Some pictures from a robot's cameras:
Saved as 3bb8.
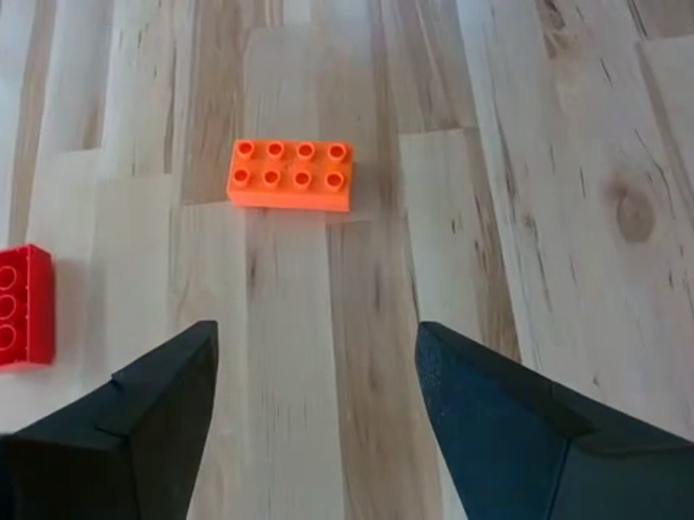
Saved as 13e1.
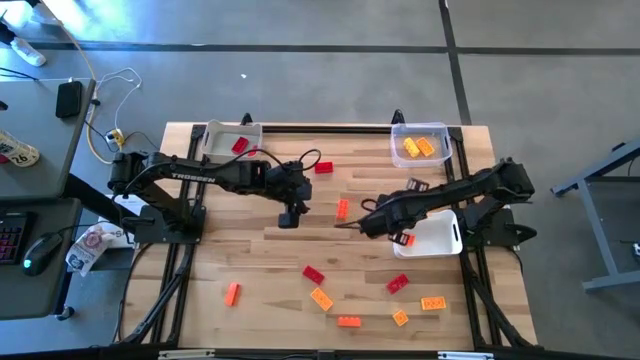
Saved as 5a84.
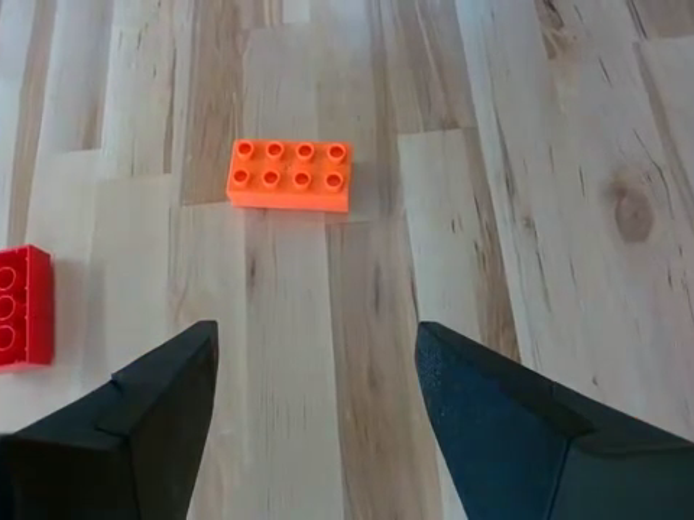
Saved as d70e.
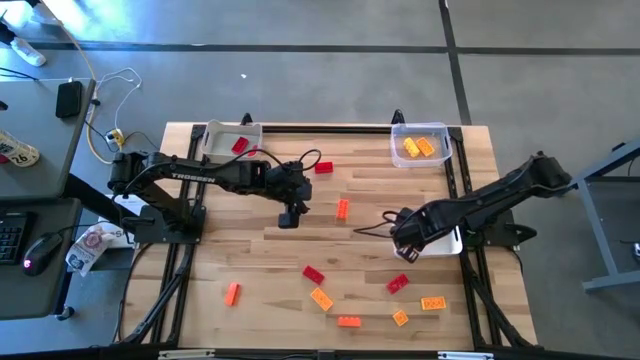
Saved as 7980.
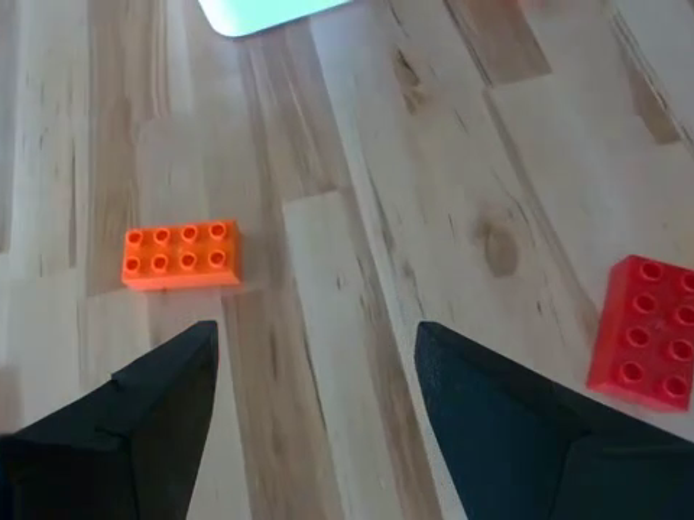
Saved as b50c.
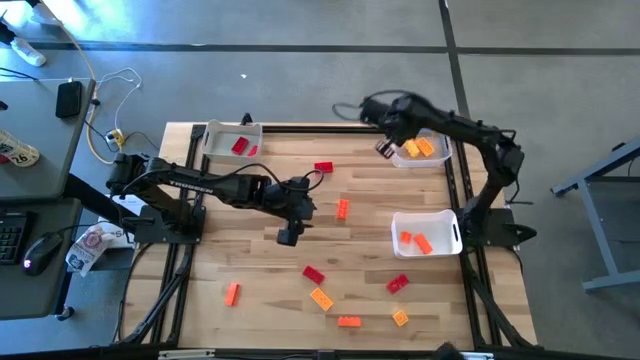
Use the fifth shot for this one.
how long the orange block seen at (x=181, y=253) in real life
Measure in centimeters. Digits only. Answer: 6.5
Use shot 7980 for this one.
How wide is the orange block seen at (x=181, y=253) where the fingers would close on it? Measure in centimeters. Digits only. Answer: 3.5
